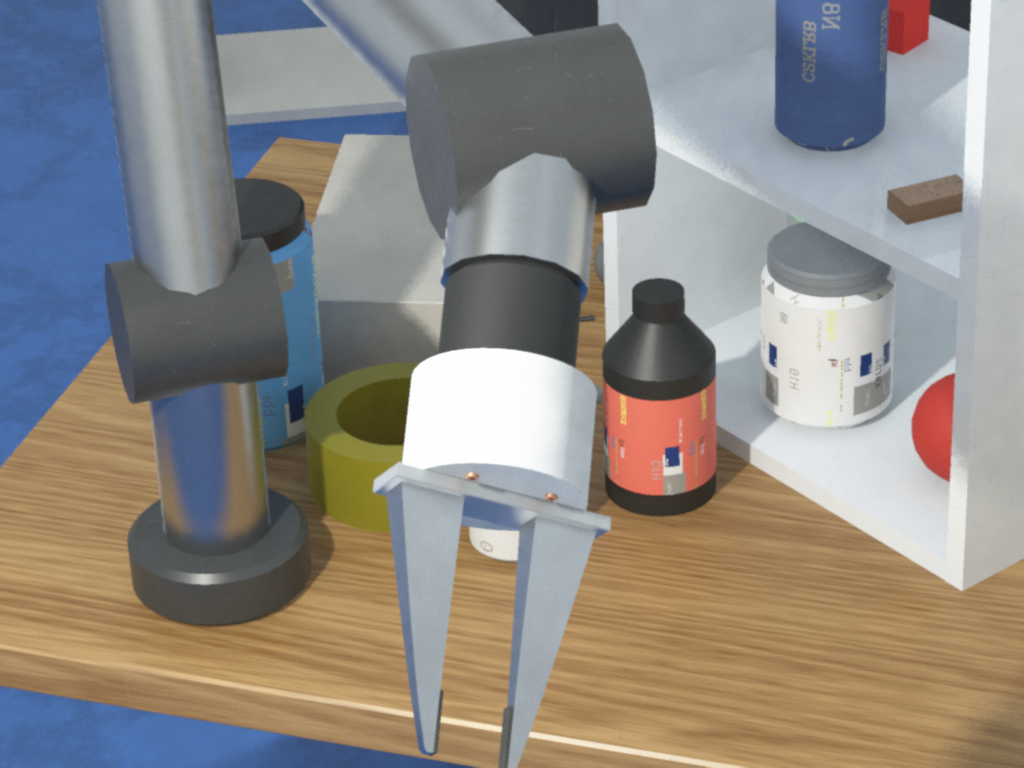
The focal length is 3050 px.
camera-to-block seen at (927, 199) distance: 5.4 feet
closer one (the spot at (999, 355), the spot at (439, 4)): the spot at (439, 4)
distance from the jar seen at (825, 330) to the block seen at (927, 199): 0.5 feet
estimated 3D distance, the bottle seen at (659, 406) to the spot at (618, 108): 1.7 feet
